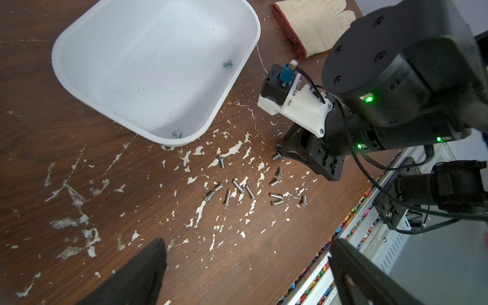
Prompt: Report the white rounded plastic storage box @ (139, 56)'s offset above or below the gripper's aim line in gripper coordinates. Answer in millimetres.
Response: It's 90 millimetres up in the gripper's frame.

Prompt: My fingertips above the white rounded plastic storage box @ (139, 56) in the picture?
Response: No.

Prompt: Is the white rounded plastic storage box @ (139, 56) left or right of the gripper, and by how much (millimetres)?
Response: It comes to 153 millimetres left.

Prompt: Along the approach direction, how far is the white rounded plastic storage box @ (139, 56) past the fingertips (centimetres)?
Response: Looks like 21.5 centimetres.

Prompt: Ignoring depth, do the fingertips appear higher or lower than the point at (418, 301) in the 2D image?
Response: The fingertips are higher in the 2D image.

